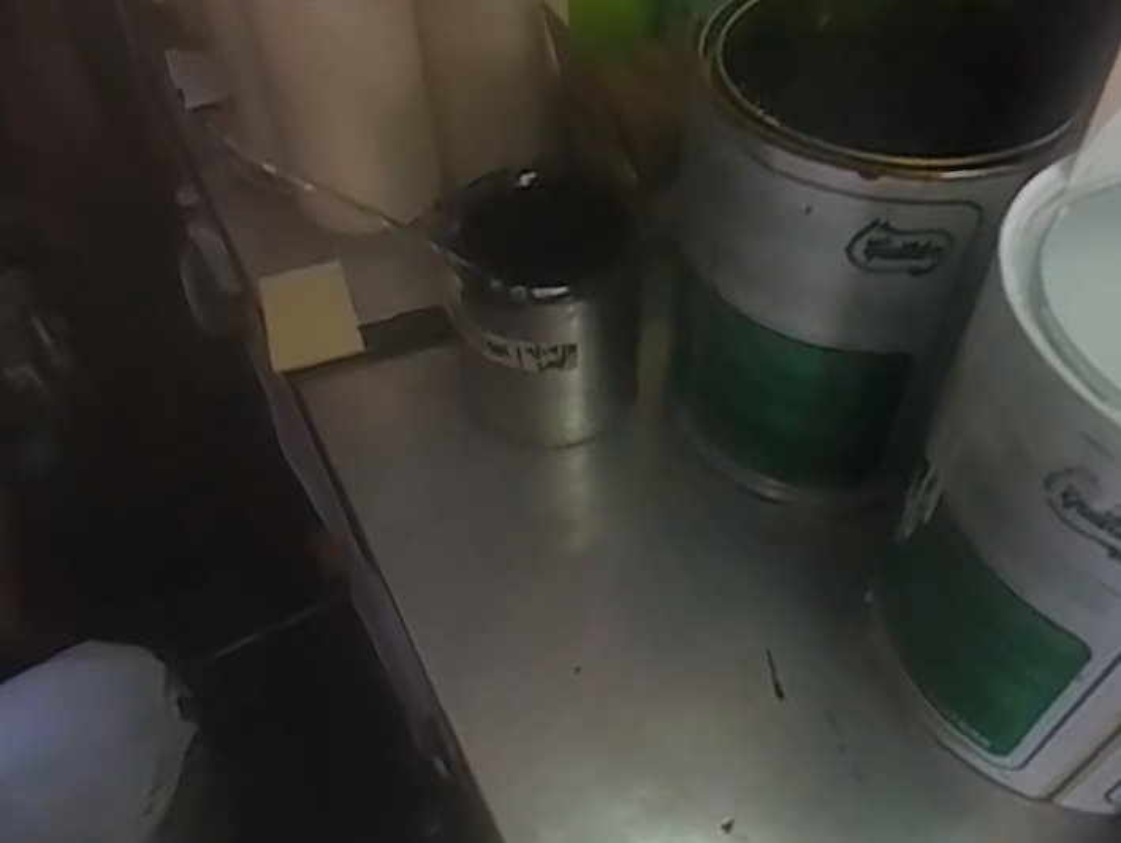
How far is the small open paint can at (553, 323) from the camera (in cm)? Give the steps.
Edges: (543, 168), (543, 447)
Physical size ≈ 14.5 cm
Apparent size = 447 - 168 = 279 px
Focal length ≈ 960 px
Distance from the camera = focal length · physical size / apparent size = 960 · 14.5 / 279 = 49.9 cm
